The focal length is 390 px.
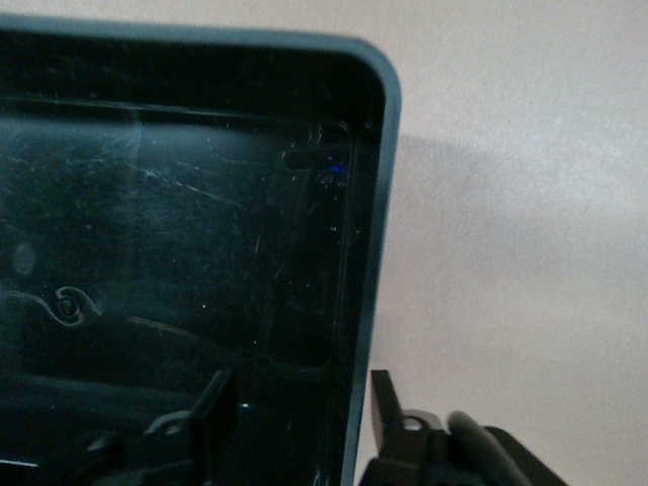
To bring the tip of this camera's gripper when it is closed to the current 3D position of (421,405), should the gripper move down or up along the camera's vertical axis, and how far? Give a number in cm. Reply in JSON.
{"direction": "down", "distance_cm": 3.1}

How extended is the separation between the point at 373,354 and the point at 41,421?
205 millimetres

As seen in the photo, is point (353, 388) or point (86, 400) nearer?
point (353, 388)

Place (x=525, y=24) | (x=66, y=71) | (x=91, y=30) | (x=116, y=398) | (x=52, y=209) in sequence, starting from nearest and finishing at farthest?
(x=91, y=30)
(x=66, y=71)
(x=525, y=24)
(x=52, y=209)
(x=116, y=398)

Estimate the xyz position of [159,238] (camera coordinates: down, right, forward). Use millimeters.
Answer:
(-3, -86, 202)

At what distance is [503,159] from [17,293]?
0.878 ft

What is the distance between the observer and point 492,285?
202 millimetres

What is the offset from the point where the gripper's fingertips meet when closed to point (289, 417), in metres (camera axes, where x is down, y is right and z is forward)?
(0.036, -0.010, 0.051)

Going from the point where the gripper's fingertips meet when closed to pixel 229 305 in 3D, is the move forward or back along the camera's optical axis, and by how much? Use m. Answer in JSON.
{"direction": "forward", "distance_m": 0.043}

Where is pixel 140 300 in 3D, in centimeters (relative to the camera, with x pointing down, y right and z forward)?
(3.0, -10.0, 21.0)

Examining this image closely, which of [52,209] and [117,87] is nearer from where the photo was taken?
[117,87]

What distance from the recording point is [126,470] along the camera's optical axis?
10.3 centimetres

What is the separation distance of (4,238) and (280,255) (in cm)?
15.0

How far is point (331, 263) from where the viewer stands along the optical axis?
0.20 metres

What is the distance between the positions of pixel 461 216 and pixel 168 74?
0.14 m

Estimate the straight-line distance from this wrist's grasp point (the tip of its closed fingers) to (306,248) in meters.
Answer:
0.07

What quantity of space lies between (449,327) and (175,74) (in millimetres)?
173

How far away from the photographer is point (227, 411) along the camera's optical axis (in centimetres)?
14.9

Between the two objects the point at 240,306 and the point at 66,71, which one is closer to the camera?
the point at 66,71

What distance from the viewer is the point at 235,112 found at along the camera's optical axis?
17.7 centimetres

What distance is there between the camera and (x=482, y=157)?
188mm

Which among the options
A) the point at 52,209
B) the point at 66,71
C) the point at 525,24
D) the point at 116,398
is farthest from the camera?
the point at 116,398

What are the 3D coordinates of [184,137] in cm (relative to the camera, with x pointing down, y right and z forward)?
(-5.2, -6.8, 18.8)

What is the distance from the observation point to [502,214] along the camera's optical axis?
0.19m

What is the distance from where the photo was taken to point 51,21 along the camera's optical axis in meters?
0.12

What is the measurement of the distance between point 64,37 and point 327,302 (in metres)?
0.15

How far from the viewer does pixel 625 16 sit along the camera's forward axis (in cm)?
17.2
